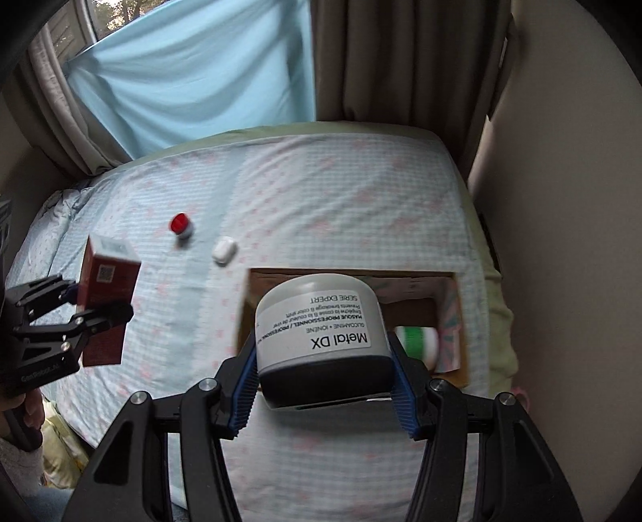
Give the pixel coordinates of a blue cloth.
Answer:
[192,72]

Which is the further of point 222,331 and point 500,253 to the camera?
point 500,253

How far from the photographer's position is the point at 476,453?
271 millimetres

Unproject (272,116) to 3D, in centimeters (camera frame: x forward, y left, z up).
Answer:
(87.2, 20.7, 66.5)

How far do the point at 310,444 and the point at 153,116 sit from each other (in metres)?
1.363

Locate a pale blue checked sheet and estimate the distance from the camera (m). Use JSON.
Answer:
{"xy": [321, 192], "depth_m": 0.539}

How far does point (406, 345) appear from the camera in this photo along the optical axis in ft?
1.042

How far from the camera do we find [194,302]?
0.457m

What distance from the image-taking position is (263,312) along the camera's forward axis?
9.3 centimetres

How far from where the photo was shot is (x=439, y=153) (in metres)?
0.569

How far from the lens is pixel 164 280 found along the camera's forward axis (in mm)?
485

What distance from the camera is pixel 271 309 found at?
0.089 meters

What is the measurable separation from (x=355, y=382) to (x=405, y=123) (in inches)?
34.22

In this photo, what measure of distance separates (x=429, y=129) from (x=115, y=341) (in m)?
0.955

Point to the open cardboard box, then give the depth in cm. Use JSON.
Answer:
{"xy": [458, 304], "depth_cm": 30.6}

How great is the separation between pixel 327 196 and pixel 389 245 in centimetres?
18.0

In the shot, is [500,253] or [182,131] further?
[182,131]

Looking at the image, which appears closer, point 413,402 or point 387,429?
point 413,402

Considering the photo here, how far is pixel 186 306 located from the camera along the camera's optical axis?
1.491ft

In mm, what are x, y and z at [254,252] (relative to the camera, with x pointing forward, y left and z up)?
(490, 137, 44)
